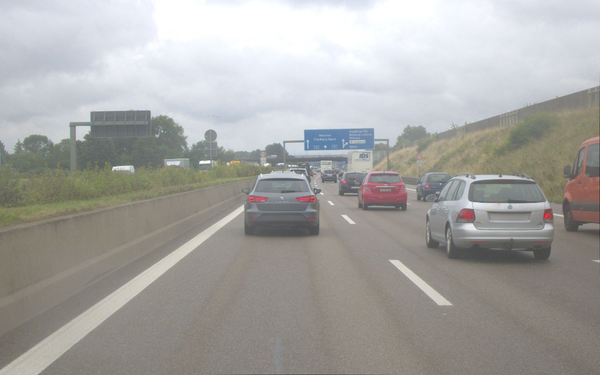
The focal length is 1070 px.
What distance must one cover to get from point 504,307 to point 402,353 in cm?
362

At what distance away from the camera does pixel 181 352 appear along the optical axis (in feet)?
29.1

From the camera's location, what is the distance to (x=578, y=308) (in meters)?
11.9

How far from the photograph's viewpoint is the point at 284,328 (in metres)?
10.3

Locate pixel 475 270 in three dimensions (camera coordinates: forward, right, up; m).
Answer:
(16.46, 2.73, -1.32)

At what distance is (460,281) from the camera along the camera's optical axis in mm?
14732

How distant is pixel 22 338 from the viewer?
9.50 meters

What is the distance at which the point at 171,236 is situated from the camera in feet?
69.8

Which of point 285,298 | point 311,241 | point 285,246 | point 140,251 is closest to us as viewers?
point 285,298

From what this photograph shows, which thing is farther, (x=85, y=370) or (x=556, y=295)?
(x=556, y=295)

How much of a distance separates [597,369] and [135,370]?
3556 millimetres

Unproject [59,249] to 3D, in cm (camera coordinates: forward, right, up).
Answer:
(1200, -267, -73)

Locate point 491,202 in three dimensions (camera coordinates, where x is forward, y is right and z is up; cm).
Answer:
(1641, 296, -28)

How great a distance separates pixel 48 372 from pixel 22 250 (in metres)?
2.68

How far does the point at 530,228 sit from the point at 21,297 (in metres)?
8.71

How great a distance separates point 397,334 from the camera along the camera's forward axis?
9932mm

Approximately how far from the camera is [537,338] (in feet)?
32.3

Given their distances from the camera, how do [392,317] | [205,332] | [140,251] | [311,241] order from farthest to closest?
[311,241]
[140,251]
[392,317]
[205,332]

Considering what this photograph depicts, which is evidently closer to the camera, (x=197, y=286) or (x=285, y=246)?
(x=197, y=286)

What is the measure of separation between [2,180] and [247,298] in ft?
20.6

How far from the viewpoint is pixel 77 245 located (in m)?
12.9

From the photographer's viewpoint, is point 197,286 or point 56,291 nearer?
point 56,291

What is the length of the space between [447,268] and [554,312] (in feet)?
15.7
